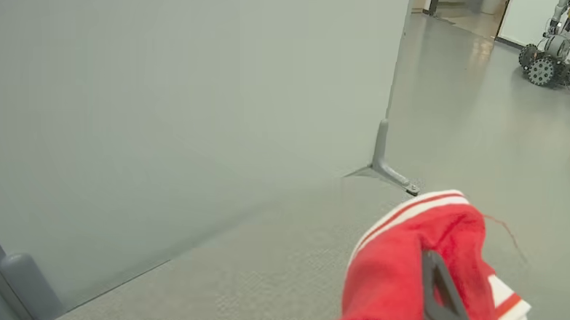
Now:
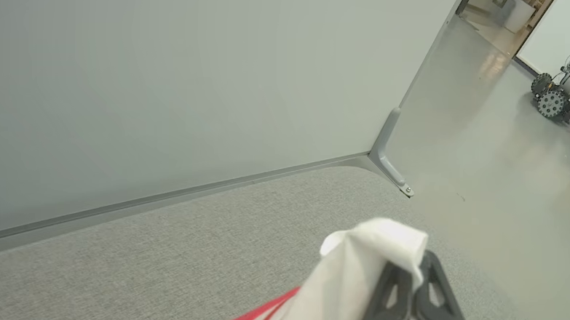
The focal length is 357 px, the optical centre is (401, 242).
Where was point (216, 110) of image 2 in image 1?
[236, 162]
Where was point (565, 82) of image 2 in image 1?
[550, 47]
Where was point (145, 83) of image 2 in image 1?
[180, 155]
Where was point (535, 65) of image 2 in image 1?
[518, 39]
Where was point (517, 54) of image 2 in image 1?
[498, 34]
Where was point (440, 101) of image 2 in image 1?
[431, 101]
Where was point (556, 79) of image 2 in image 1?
[540, 47]
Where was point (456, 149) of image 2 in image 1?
[455, 140]
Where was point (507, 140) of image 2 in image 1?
[504, 118]
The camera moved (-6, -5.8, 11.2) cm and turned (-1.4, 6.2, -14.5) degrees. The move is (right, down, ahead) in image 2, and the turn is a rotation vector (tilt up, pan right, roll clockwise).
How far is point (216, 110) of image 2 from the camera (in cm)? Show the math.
Match in image 1: (236, 162)
Lens distortion: small
Without the rotation = (236, 162) rotated by (1.4, -6.2, 14.5) degrees = (214, 102)
Parallax in y = 102 - 110 = -8 px, too small to triangulate
Depth by eye ≈ 62.6 cm
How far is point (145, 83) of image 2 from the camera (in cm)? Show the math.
Match in image 1: (180, 155)
Lens distortion: too large to triangulate
Depth by eye ≈ 50.2 cm
